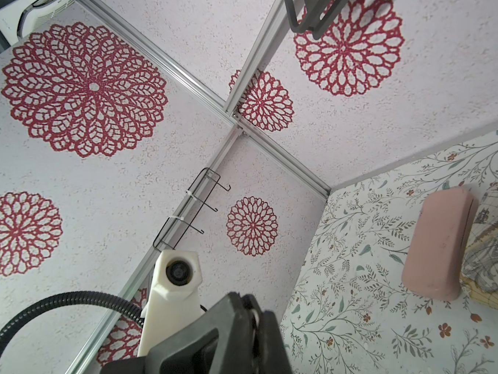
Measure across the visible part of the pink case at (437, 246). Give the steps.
True size ≈ 16.4 cm
Edges: (427, 297), (450, 188)
Apparent size = sqrt((450 - 427)^2 + (297 - 188)^2) = 111 px
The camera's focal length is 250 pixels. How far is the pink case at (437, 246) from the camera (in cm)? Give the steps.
Distance = focal length * true size / apparent size = 250 * 16.4 / 111 = 36.9 cm
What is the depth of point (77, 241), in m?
0.58
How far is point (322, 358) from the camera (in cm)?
46.3
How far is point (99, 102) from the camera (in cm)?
67.6
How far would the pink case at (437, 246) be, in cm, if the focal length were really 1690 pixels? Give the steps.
Distance = focal length * true size / apparent size = 1690 * 16.4 / 111 = 249.7 cm
